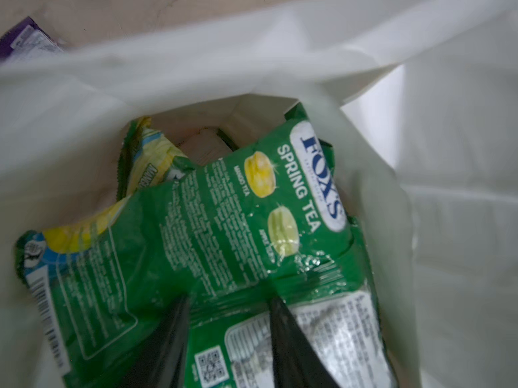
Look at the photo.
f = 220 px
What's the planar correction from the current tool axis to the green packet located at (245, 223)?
right 0.8 centimeters, up 3.3 centimeters
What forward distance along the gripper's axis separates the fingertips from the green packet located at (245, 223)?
approx. 1.2 centimeters
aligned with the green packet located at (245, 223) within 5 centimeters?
yes
